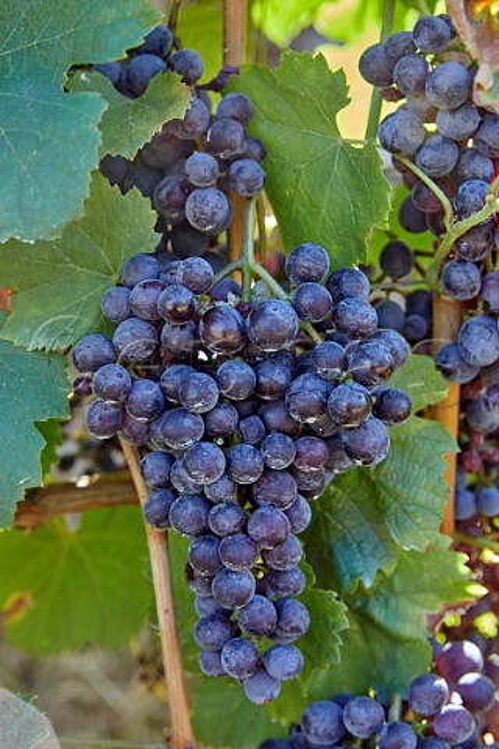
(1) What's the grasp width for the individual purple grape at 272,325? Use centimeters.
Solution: 1.9 centimeters
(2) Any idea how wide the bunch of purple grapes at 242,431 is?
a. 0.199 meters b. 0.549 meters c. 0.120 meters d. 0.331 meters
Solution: c. 0.120 meters
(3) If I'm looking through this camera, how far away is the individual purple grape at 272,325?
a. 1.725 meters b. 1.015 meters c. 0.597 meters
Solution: c. 0.597 meters
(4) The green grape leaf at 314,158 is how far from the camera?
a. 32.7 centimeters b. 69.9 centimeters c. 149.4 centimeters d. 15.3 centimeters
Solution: b. 69.9 centimeters
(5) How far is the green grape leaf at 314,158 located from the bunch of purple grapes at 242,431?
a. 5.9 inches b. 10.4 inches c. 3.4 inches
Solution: a. 5.9 inches
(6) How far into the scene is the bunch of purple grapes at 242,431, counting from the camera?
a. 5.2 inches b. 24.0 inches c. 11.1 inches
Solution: b. 24.0 inches
